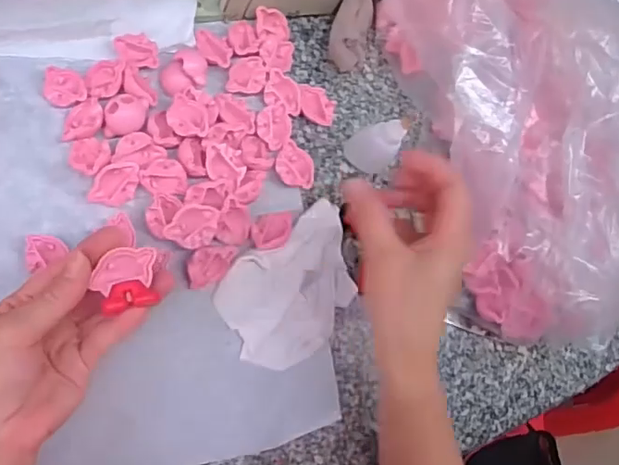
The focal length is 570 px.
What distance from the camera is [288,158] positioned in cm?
41.7

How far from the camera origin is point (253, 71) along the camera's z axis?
42.1 cm

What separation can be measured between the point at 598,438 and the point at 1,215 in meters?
1.036

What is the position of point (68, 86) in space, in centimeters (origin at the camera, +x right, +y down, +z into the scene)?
(-16.7, -10.2, 36.4)

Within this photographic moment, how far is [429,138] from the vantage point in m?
0.492

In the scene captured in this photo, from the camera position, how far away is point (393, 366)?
1.084 ft

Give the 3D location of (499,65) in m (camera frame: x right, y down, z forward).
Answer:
(0.136, -0.106, 0.364)

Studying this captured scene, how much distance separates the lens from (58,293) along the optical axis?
264 mm

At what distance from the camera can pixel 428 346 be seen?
329 mm

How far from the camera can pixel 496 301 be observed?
0.464 meters

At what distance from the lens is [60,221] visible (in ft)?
1.150

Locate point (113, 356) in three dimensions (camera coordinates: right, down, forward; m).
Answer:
(-0.124, 0.084, 0.353)

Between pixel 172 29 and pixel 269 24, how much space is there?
0.082 meters

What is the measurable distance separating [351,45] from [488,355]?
0.283 meters

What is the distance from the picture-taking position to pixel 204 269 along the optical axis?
37.8 cm
